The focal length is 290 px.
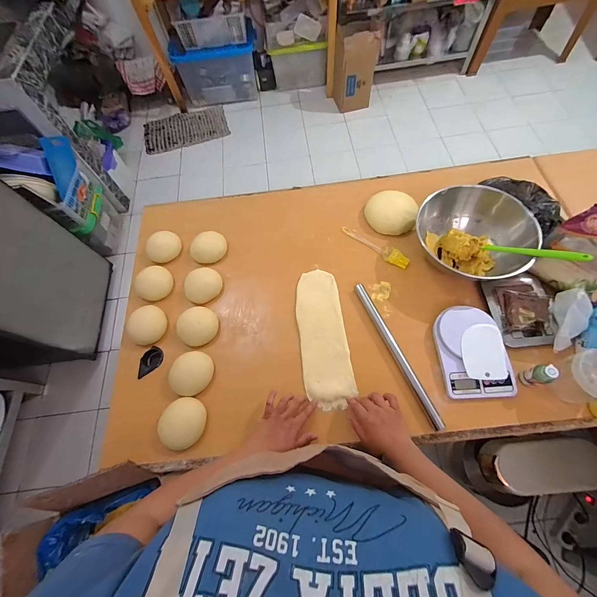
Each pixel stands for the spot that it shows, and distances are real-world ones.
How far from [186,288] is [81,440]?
1.11 m

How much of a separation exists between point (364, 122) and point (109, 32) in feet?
6.08

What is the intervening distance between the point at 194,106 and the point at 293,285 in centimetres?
214.5

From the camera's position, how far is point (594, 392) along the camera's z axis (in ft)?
1.68

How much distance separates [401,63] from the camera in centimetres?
206.9

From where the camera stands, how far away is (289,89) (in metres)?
2.24

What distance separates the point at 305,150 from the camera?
1.95m

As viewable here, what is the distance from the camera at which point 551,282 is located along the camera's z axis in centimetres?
67.1

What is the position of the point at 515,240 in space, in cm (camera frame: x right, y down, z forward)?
(50.4, -13.5, 67.5)

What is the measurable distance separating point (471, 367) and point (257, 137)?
6.730 ft

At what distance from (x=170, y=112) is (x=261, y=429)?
8.589ft

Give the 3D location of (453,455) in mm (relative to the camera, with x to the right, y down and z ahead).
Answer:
(607, 613, 1135)

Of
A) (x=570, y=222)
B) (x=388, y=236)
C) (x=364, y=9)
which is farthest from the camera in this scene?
(x=364, y=9)

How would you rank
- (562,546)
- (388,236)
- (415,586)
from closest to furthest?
(415,586), (388,236), (562,546)

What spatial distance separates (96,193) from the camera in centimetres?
157.9

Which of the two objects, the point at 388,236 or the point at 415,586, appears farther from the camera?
the point at 388,236

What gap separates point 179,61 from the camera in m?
2.00

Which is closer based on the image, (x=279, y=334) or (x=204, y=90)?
(x=279, y=334)

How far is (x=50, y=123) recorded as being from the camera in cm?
133.1

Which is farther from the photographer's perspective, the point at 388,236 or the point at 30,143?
the point at 30,143

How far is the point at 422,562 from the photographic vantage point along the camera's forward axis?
0.20 metres

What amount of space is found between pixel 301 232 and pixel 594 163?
89.8cm

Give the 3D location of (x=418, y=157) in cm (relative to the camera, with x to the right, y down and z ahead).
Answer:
(82.9, -97.0, 199.9)
